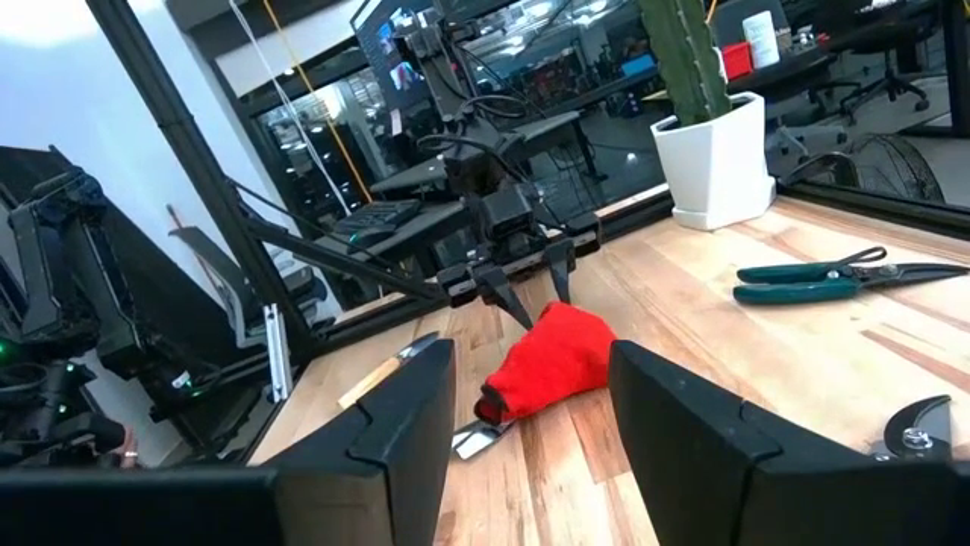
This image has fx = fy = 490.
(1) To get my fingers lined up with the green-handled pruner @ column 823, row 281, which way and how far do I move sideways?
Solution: Right 11 in.
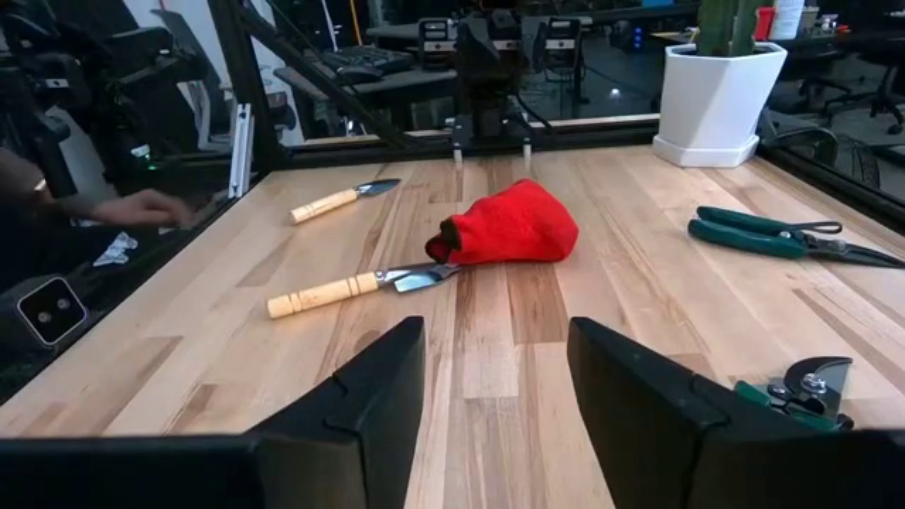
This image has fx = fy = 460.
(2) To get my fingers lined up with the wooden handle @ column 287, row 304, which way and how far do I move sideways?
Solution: Left 6 in.
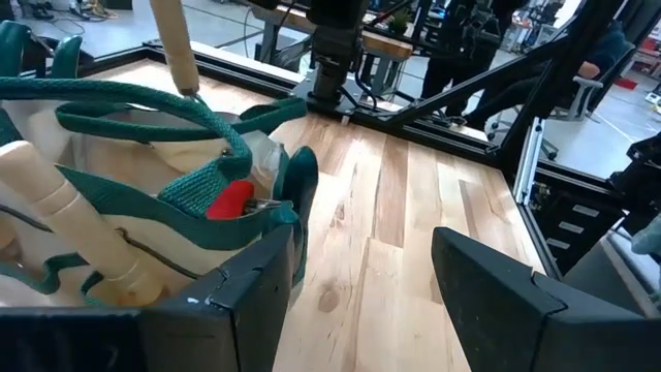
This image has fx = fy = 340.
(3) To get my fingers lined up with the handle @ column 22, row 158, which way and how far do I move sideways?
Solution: Left 4 in.
